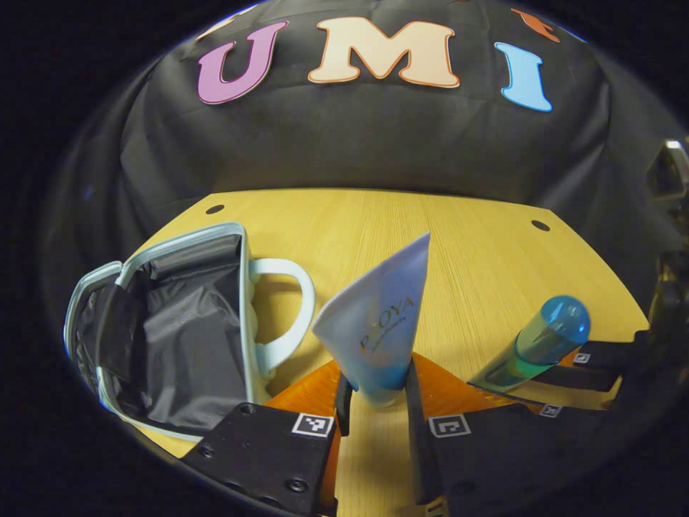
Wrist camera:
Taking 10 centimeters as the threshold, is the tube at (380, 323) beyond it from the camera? No.
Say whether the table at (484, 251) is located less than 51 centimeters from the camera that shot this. Yes.
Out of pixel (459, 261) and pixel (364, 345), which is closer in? Pixel (364, 345).
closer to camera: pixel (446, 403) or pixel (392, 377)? Pixel (446, 403).
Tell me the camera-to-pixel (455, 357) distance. About 18.9 centimeters.
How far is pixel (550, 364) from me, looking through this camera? About 7.9 centimeters.
